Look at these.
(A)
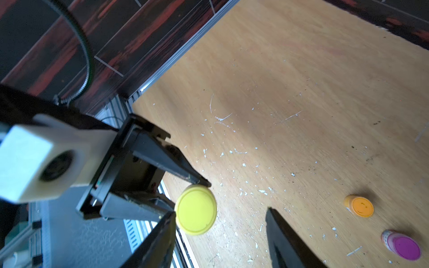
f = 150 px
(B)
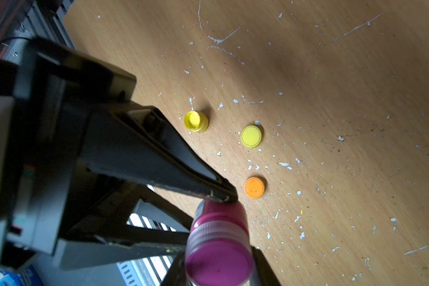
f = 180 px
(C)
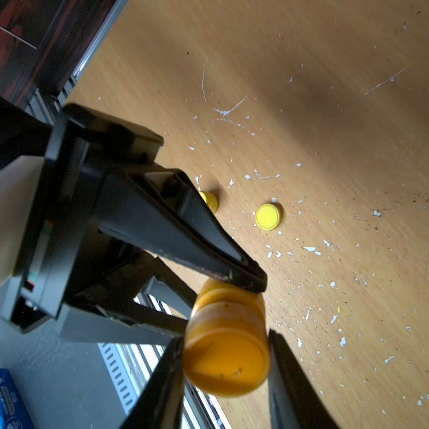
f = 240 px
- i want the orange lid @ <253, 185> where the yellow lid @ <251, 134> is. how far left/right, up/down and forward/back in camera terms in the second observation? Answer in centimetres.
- 0.4 cm to the left / 7.6 cm up / 0.3 cm back
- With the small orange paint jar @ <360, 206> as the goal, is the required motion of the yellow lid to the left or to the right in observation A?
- Right
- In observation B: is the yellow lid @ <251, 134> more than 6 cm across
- No
